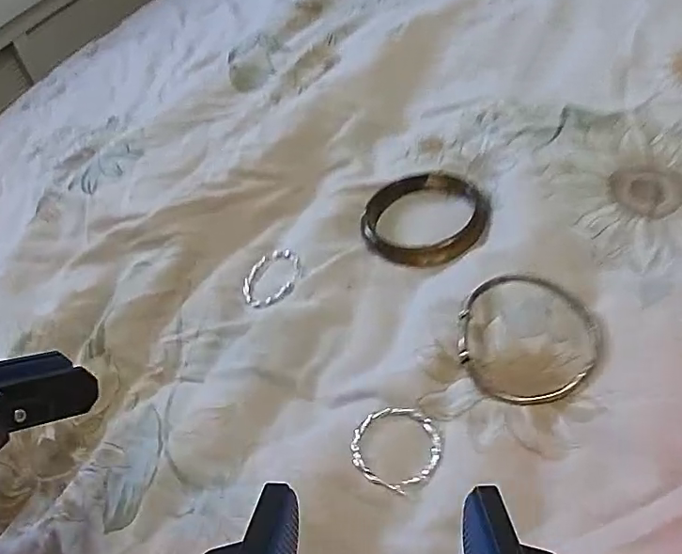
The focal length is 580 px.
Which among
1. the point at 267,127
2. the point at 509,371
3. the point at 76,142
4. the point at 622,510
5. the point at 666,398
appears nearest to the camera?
the point at 622,510

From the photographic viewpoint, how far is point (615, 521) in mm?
194

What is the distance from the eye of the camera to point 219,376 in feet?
1.00

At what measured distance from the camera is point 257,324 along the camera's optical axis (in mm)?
325

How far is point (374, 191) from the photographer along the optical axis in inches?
15.02

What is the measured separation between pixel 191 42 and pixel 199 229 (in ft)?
1.69

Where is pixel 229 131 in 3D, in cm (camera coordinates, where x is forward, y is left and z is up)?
(49.6, 9.8, 13.0)

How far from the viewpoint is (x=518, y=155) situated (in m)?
0.36

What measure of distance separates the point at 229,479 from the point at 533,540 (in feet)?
0.46

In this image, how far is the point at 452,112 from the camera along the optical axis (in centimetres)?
42.6

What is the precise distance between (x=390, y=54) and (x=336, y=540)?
0.41 metres

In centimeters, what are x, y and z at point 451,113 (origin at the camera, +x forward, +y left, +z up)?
(42.7, -8.2, 12.7)

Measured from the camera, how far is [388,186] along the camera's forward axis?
0.38m

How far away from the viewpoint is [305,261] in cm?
35.1

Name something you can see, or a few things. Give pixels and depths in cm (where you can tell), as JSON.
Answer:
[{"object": "bedspread", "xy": [272, 42], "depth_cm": 63.3}, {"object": "small silver bracelet", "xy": [397, 451]}]

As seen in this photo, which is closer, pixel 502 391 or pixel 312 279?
pixel 502 391

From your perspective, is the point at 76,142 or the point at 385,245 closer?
the point at 385,245

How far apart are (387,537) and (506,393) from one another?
8.4cm
